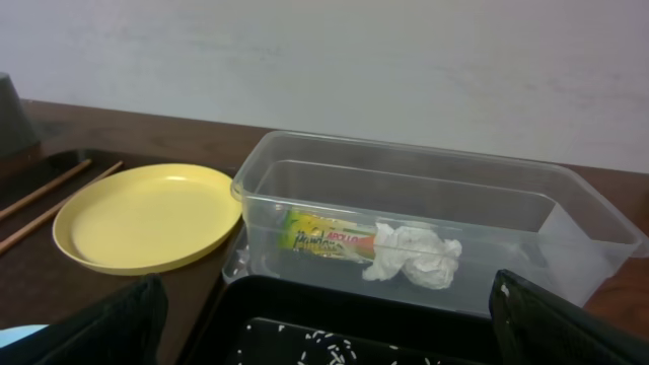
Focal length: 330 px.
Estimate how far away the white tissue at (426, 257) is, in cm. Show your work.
Real size ≈ 6.5 cm
Edge pixels: (375, 251), (458, 262)
Size in the image = sqrt((458 - 375)^2 + (262 - 251)^2) = 84 px
Distance = focal length * real size / size in the image = 330 * 6.5 / 84 = 25.5 cm
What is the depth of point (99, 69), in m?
0.609
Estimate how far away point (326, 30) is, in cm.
53.6
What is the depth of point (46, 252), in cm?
31.1
